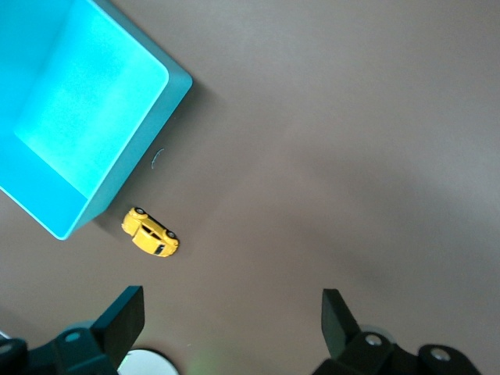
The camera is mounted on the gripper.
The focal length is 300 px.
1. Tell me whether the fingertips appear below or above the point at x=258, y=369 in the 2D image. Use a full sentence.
In the 2D image, the fingertips are above the point at x=258, y=369.
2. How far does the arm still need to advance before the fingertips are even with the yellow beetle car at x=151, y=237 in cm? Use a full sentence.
Moving straight along its axis, the tool tip reaches the level of the yellow beetle car at x=151, y=237 after 34.5cm.
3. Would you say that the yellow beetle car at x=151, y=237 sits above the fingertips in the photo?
Yes.
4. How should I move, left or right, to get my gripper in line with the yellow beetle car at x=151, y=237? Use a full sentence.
In this image, the yellow beetle car at x=151, y=237 sits on the gripper's left.
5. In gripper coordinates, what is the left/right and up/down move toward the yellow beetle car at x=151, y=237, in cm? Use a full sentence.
Aligning the claw with the yellow beetle car at x=151, y=237 in the gripper's own frame takes 16.1cm left and 4.8cm down.
